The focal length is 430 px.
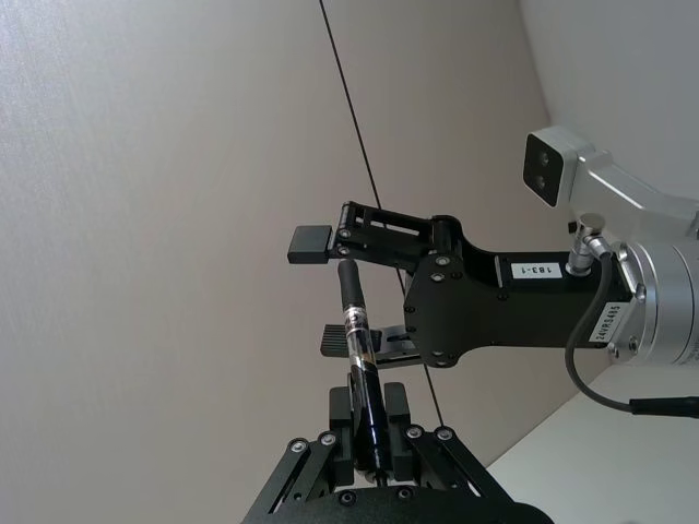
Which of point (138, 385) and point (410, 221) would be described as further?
point (138, 385)

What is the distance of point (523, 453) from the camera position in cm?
56.6

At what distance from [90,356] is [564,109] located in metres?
0.728

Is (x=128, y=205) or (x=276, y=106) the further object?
(x=276, y=106)

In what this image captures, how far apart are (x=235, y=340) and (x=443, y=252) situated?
0.910 ft

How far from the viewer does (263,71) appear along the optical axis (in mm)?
456

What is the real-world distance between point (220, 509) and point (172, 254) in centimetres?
22.8

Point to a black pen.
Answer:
(352,317)

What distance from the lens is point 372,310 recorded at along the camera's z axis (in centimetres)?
49.3

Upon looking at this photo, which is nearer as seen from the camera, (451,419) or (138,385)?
(138,385)

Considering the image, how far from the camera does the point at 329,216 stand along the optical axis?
1.566ft

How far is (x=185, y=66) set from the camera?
0.413 metres

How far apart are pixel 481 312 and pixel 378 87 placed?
16.05 inches

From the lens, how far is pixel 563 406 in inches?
25.82

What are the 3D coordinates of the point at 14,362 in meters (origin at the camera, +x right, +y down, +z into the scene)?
(-0.247, 0.079, 0.313)

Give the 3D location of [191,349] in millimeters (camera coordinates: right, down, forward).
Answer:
(-142, 84, 381)

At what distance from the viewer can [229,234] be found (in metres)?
0.415

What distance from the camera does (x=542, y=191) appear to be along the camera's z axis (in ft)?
1.007
